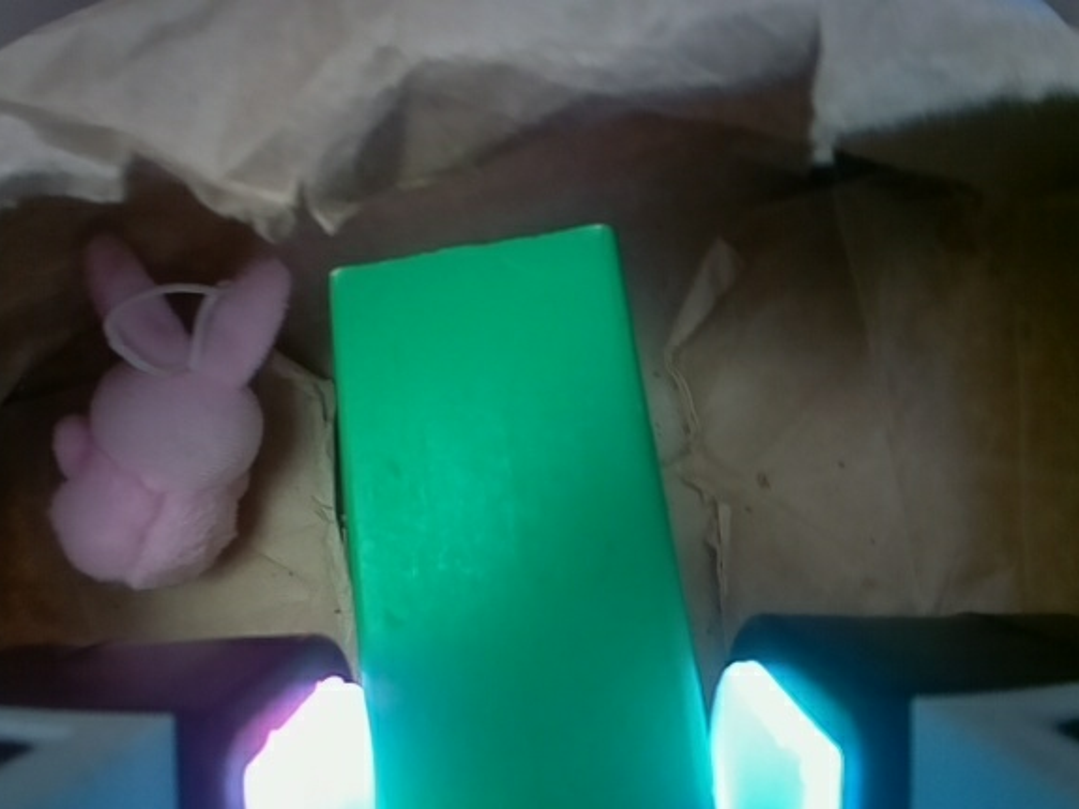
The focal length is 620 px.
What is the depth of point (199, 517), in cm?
14.9
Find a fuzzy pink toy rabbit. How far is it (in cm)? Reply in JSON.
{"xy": [160, 442], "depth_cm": 13.6}
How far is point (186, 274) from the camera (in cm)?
13.2
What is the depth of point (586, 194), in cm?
16.0
